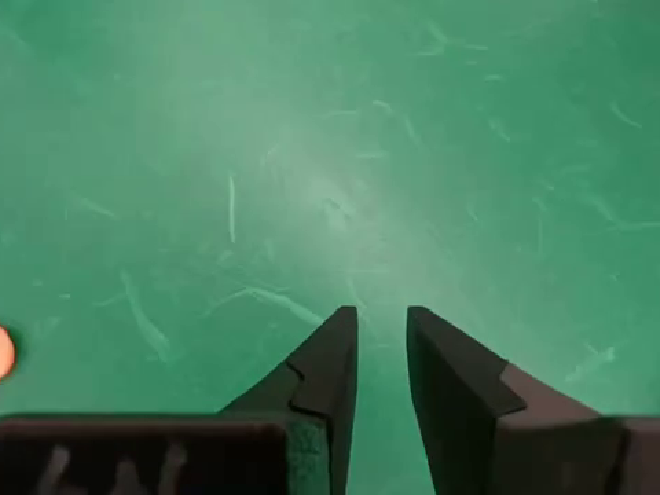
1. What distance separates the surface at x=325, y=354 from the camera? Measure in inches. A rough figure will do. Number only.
3
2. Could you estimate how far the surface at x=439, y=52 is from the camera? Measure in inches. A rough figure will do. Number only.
8
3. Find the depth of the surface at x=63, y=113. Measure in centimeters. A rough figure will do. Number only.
19
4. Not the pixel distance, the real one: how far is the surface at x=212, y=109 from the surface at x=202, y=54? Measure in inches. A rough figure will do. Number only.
1
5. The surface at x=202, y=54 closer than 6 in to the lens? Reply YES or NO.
NO
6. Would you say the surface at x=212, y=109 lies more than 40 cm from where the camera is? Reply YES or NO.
NO
